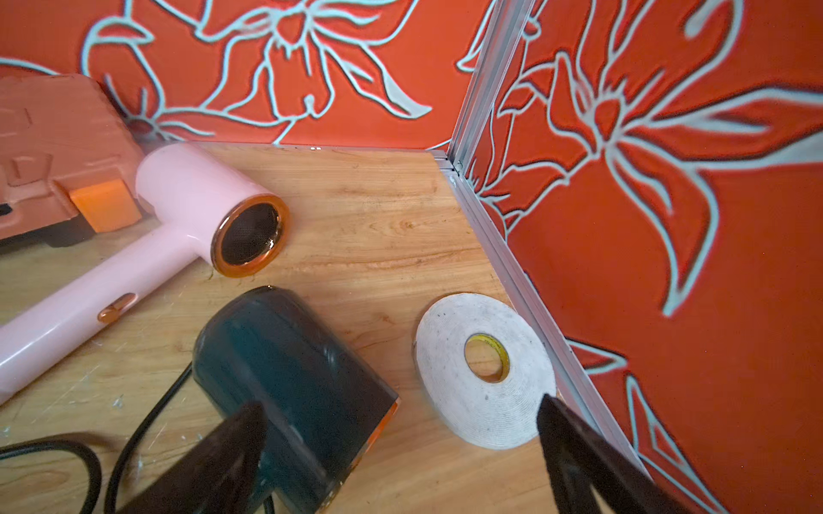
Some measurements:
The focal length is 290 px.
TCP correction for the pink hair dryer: left by 135 millimetres, up by 12 millimetres
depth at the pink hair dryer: 215 millimetres
